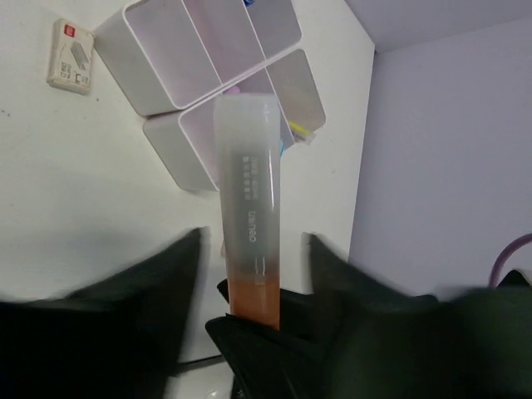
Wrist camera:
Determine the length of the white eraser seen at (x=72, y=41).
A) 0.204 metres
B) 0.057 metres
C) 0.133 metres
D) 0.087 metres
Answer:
B
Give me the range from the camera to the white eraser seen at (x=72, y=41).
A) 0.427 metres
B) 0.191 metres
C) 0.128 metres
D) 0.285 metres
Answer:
D
